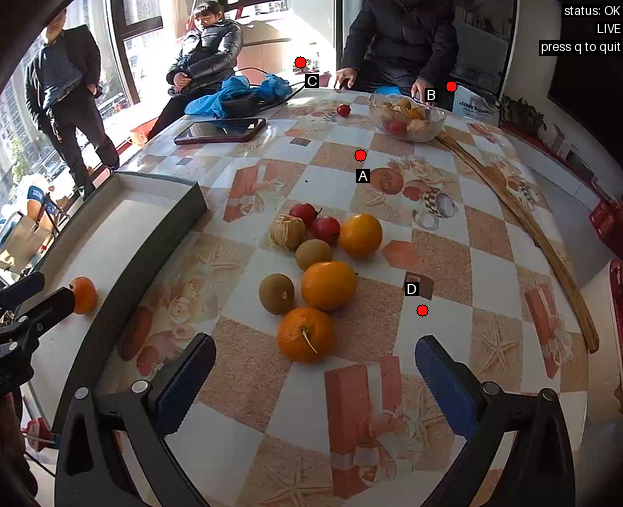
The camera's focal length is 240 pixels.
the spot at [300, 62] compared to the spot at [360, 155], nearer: the spot at [360, 155]
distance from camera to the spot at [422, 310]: 16.7cm
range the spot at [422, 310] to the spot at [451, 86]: 171.2cm
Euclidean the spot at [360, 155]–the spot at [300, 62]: 110.1cm
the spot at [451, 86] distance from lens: 104.9cm
